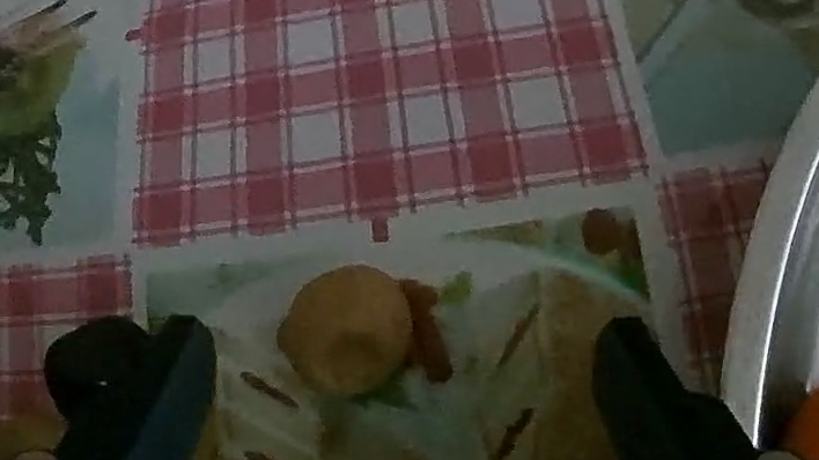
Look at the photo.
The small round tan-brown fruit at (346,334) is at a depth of 131 mm.
